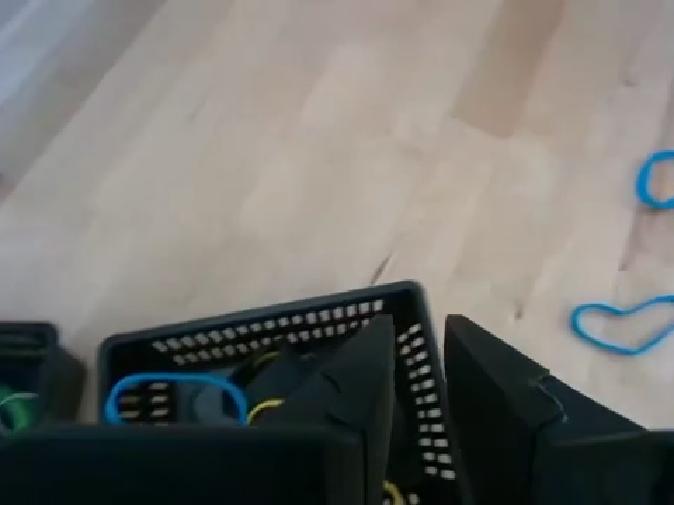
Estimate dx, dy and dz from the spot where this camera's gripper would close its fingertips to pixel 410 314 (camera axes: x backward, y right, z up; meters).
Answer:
(-0.118, 0.018, -0.011)

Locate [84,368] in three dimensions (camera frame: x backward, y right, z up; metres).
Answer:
(-0.269, -0.143, -0.066)

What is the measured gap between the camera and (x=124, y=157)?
0.32m

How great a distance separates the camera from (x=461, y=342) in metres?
0.09

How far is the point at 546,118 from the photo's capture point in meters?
0.31

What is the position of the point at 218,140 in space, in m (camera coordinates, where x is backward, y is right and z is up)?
(-0.317, -0.080, 0.076)

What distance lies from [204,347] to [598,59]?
33.9 centimetres

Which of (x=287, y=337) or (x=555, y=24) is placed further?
(x=555, y=24)

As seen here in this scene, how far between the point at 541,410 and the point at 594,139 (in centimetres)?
30.4

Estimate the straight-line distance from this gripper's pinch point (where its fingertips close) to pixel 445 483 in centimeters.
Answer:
13.4

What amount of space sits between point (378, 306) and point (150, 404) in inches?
5.01

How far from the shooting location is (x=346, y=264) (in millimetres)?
283

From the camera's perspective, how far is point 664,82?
12.46 inches

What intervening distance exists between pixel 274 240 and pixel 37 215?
15.3 cm

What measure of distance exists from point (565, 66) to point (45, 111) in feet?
1.23

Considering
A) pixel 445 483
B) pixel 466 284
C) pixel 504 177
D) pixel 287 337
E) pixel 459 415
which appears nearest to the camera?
pixel 459 415

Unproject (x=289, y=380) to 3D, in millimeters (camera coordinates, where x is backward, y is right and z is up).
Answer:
(-229, -23, -64)

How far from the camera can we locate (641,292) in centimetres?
26.6

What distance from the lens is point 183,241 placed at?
294mm

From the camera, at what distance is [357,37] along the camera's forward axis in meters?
0.34

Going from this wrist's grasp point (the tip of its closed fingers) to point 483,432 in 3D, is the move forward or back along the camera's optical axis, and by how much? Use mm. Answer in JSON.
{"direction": "back", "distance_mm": 34}

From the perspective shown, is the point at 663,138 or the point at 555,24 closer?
the point at 663,138

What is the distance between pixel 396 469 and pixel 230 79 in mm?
279

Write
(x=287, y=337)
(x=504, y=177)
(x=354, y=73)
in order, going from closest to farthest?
1. (x=287, y=337)
2. (x=504, y=177)
3. (x=354, y=73)

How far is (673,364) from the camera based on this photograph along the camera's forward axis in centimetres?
25.1

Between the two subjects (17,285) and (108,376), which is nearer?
(108,376)

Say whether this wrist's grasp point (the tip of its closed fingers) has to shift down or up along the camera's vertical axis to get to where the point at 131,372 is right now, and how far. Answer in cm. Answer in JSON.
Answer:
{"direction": "down", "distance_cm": 3.9}
